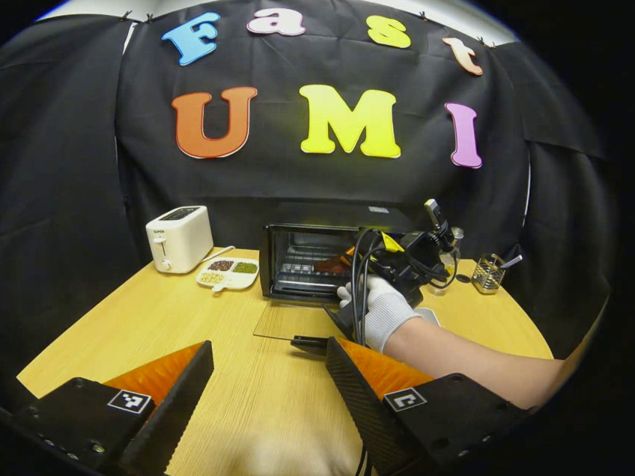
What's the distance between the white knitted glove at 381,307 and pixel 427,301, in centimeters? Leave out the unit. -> 32.4
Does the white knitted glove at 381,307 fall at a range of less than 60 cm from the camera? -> Yes
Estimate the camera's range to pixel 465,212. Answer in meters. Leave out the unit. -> 0.769
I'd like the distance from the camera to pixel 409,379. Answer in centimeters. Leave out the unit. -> 9.0
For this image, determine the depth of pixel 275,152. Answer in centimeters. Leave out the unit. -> 68.8
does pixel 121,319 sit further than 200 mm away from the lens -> Yes
